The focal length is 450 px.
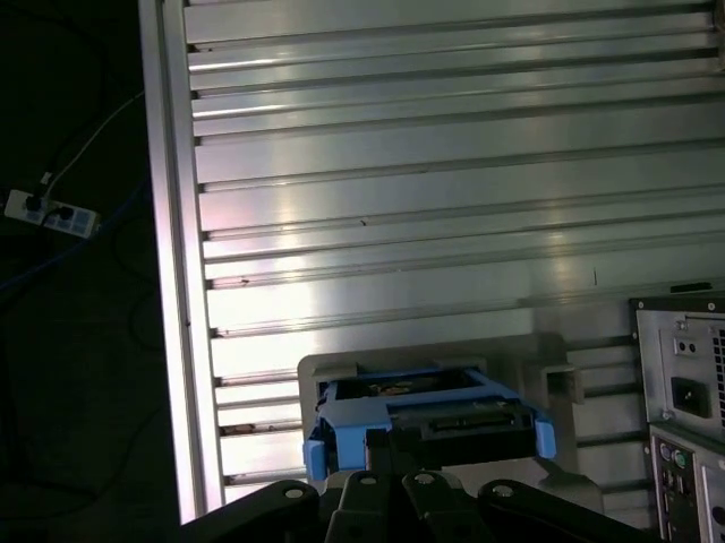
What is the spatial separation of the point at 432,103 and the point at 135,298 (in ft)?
3.439

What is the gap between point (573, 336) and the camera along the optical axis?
370 mm

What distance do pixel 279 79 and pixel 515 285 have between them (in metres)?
0.262

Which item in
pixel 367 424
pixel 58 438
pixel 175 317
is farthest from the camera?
pixel 58 438

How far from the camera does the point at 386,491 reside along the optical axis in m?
0.110

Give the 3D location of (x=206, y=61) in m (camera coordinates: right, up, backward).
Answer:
(-0.129, 0.182, -0.374)

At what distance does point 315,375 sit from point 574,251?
236mm

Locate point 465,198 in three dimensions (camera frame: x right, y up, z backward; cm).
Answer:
(8.7, 6.6, -37.3)

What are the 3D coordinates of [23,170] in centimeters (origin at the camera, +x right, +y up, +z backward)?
(-90.2, 28.9, -118.6)

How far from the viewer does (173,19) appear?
0.375 m

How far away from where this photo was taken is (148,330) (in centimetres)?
117.0

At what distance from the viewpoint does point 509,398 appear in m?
0.235

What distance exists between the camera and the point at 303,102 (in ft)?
1.228

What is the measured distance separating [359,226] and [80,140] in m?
1.158

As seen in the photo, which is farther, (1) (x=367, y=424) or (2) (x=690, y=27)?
(2) (x=690, y=27)

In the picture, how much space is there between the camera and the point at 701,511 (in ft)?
1.012

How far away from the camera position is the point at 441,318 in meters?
0.368

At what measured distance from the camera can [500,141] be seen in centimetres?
37.6

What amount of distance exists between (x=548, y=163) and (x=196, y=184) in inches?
11.60

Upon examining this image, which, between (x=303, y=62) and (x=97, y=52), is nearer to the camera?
(x=303, y=62)

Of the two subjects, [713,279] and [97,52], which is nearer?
[713,279]

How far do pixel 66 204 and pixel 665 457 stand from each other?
134.7 cm

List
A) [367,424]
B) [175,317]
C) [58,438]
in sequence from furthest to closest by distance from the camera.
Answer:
[58,438], [175,317], [367,424]
